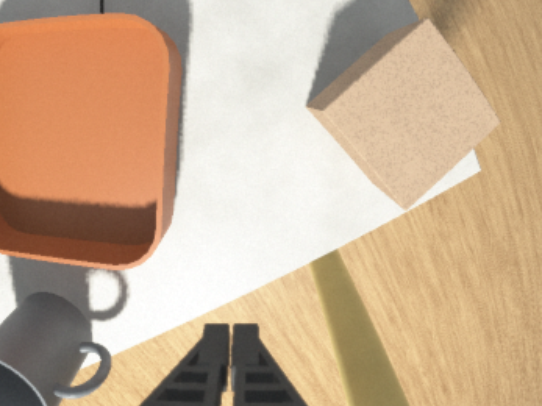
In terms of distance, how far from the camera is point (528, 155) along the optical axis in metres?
1.25

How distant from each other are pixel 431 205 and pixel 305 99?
1144 mm

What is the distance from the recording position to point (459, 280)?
1.37m

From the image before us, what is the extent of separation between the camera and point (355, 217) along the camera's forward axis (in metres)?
0.30

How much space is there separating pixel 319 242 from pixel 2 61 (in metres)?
0.30

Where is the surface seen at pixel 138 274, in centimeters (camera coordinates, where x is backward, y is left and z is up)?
(-31.0, 11.1, -5.9)

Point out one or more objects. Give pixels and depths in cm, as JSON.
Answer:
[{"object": "mug", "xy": [39, 358], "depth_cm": 24.2}, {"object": "box", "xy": [406, 111], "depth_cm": 20.8}, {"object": "tray", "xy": [71, 138], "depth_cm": 27.4}]

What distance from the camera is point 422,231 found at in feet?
4.30

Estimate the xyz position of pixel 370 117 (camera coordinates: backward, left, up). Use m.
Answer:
(-0.209, -0.055, 0.047)

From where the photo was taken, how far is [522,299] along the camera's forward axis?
4.642ft

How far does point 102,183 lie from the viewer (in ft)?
0.94

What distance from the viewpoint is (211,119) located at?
279 millimetres

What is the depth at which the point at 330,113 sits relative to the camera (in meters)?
0.21

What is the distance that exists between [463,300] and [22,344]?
5.009 ft
